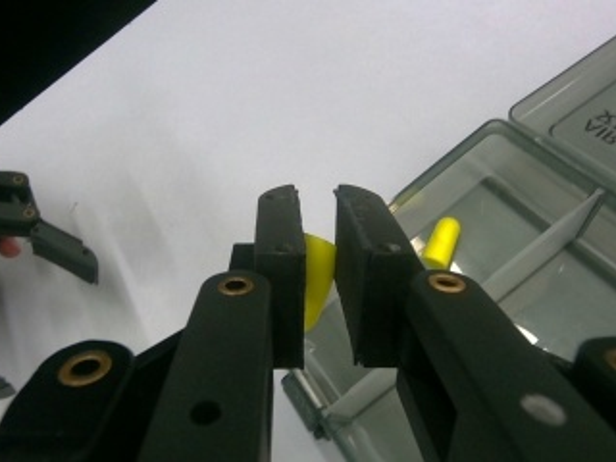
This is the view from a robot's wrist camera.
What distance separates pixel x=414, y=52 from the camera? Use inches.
10.1
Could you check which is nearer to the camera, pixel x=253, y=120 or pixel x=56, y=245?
pixel x=56, y=245
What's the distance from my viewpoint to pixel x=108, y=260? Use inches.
10.3
